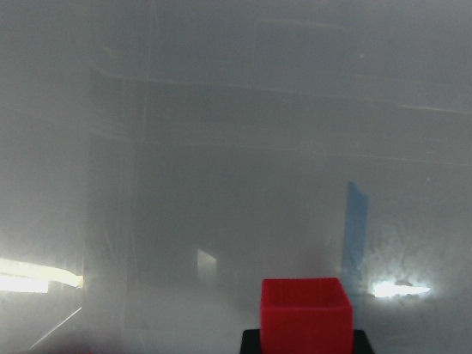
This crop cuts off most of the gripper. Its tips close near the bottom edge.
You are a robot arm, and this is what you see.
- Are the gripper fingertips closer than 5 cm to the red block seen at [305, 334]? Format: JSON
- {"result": true}
